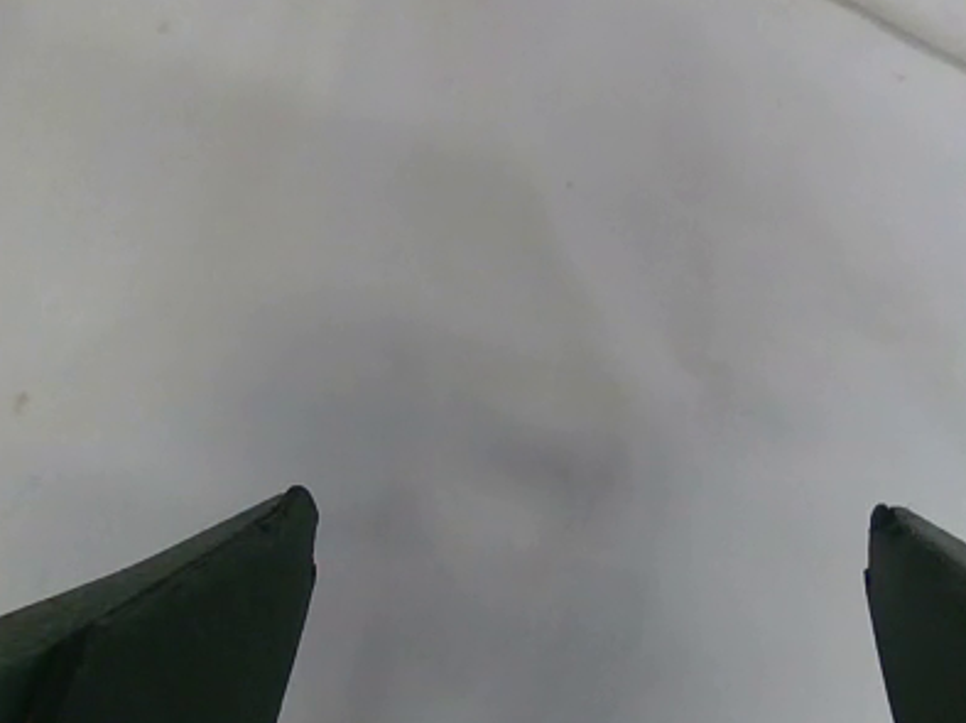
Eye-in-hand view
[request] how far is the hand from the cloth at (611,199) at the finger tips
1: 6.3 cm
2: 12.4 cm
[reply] 2: 12.4 cm
